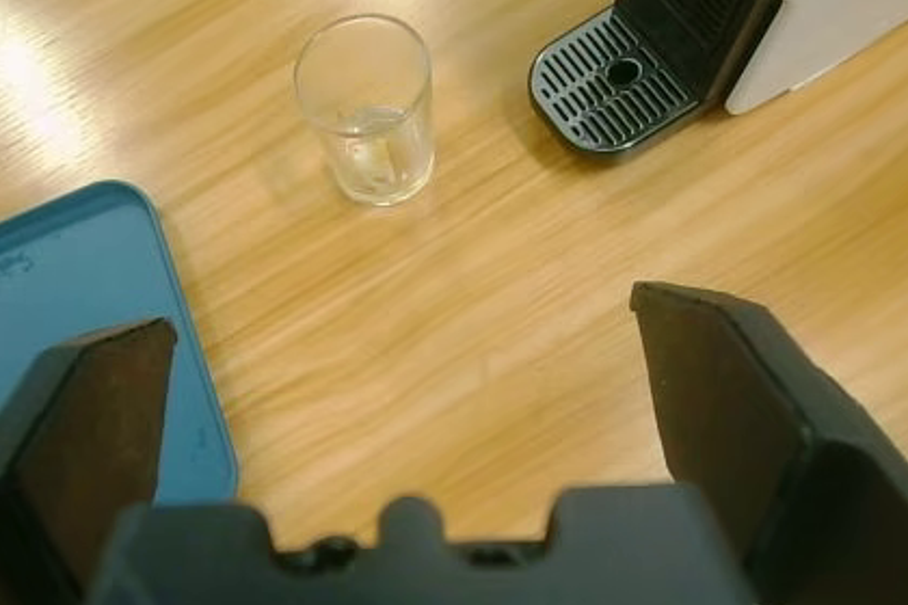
the drip tray measured width - 7.7 cm
camera-to-drip tray distance - 37.8 cm
